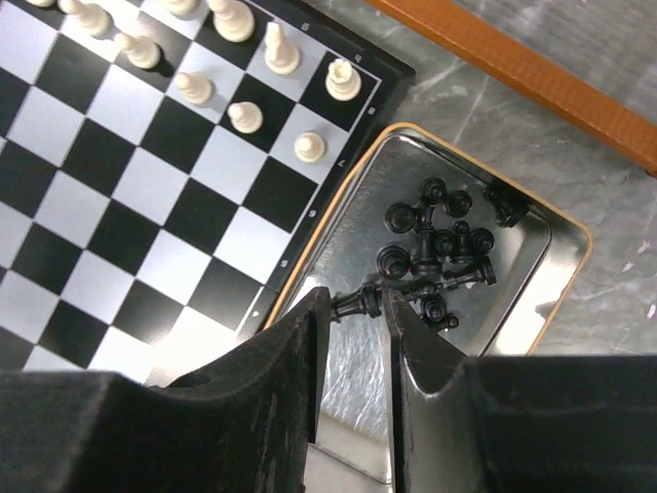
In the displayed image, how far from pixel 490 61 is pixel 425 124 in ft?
0.158

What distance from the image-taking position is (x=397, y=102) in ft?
0.780

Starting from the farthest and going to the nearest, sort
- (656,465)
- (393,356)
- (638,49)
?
(638,49)
(393,356)
(656,465)

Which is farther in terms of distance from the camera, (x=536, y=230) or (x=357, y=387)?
(x=357, y=387)

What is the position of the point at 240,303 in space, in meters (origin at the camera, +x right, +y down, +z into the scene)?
(-0.048, 0.032, 0.255)

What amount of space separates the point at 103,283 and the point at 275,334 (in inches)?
7.48

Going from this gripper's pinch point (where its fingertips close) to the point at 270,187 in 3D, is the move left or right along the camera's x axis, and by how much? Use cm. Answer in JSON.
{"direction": "left", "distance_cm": 4.0}

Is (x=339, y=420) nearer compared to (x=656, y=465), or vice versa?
(x=656, y=465)

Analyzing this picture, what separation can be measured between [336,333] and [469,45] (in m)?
0.174

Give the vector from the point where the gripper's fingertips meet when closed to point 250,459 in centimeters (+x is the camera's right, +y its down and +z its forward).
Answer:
(-2.0, 1.2, -8.4)

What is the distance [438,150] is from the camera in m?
0.244

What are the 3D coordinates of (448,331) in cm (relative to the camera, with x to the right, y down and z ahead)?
(7.1, 5.0, 26.0)

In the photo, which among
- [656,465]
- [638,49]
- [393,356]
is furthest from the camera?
[638,49]

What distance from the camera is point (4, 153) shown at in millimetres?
257

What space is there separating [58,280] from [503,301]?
25.4cm

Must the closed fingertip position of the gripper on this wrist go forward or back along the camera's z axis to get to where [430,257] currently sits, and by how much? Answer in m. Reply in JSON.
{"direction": "forward", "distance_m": 0.095}

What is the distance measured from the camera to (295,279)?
0.753ft

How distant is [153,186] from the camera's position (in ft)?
0.825

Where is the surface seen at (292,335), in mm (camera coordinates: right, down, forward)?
(-8, 21, 105)

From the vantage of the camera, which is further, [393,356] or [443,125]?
[443,125]

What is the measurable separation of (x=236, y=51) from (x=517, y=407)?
24.4cm

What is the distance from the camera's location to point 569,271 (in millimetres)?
209

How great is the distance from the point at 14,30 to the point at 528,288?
0.312 metres

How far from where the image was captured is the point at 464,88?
9.66 inches

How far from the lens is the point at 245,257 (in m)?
0.252

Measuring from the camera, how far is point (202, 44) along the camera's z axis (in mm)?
240

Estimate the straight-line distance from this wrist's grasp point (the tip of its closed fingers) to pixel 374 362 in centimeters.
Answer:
13.0
